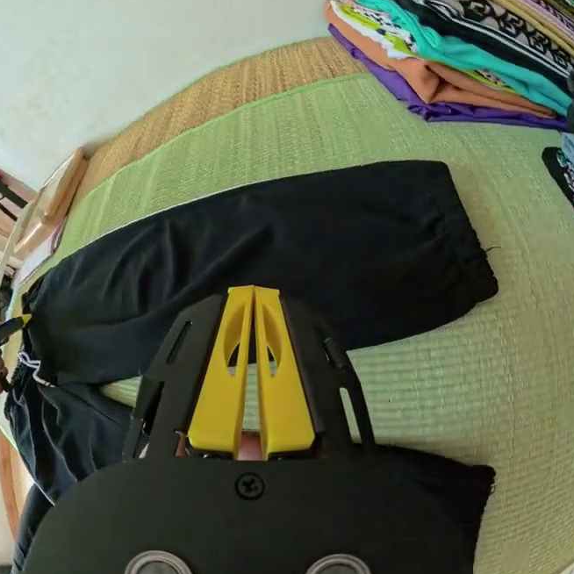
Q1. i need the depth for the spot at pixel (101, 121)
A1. 0.670 meters

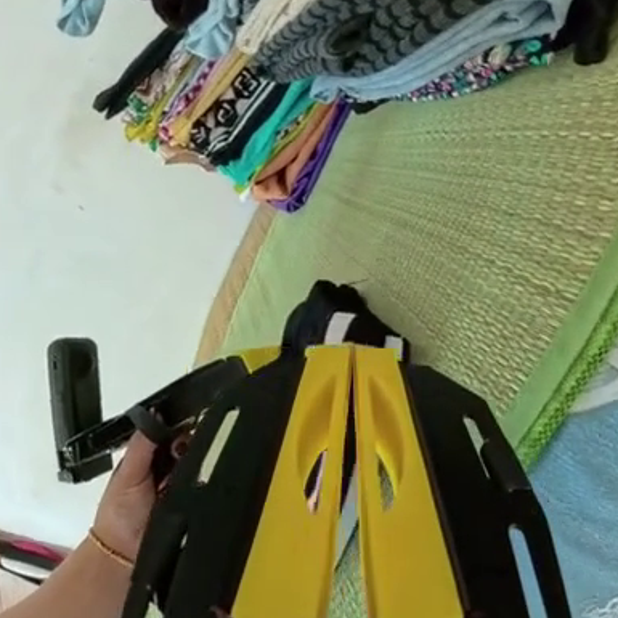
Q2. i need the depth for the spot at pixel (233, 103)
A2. 0.757 meters

